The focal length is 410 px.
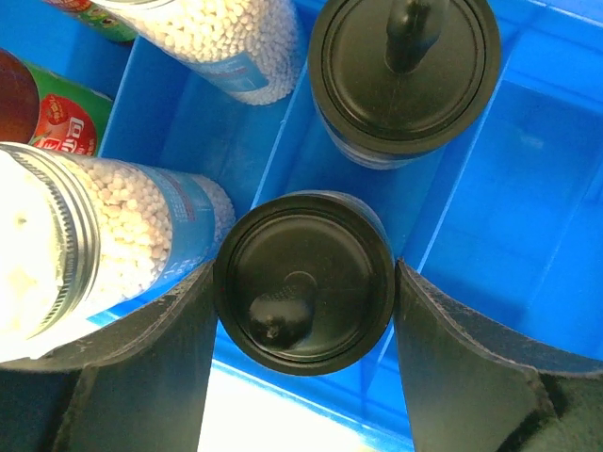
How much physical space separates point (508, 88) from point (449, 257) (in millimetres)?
101

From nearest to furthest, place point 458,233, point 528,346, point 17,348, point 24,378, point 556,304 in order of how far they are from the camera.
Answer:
point 24,378 → point 528,346 → point 17,348 → point 556,304 → point 458,233

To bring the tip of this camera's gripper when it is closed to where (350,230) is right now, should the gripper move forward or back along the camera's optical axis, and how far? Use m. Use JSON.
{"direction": "back", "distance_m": 0.020}

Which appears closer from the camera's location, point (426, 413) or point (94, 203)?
point (426, 413)

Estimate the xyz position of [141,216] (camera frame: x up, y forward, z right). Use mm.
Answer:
(4, 147, -57)

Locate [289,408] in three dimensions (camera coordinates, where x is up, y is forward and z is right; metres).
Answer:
(-0.119, 0.266, -0.008)

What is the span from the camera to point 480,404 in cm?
6.7

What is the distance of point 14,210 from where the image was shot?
105mm

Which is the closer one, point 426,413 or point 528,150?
point 426,413

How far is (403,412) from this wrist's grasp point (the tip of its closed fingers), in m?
0.094

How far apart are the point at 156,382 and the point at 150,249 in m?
0.082

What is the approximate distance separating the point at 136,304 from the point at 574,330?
0.205 meters

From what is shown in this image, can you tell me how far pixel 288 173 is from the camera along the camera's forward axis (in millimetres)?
241

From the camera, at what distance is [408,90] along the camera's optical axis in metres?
0.128

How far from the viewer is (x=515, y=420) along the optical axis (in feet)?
0.187

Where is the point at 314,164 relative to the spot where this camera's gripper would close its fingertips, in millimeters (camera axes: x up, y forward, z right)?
(54, 95, 6)

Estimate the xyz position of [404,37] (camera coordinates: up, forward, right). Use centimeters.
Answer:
(4.6, 9.8, 2.5)

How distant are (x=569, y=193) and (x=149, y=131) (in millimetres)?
243

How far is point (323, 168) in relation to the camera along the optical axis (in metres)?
0.244

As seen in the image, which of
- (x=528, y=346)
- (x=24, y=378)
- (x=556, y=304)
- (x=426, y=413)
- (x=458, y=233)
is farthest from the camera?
(x=458, y=233)

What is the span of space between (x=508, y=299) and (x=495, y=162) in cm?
8.1

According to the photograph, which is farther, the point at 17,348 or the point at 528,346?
the point at 17,348

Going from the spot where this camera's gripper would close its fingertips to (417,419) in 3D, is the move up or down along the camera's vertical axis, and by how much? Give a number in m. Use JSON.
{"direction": "down", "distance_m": 0.034}

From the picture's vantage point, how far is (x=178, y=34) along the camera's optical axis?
0.443ft

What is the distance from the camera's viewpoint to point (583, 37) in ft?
0.515

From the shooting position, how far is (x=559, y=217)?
0.228m

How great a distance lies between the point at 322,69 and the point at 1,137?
134 mm
